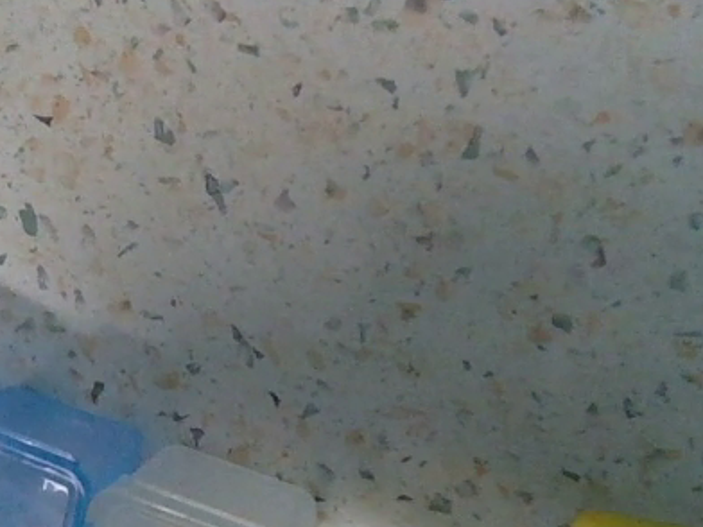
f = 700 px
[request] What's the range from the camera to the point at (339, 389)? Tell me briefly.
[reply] Depth: 4.1 inches.
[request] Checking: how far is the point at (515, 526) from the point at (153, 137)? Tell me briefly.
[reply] Around 3.1 inches, point to point.
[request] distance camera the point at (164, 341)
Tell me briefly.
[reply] Estimated at 4.2 inches.
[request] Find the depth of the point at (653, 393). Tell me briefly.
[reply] 4.0 inches, roughly.
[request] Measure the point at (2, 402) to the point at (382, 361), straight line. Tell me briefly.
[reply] Somewhere around 2.3 inches.
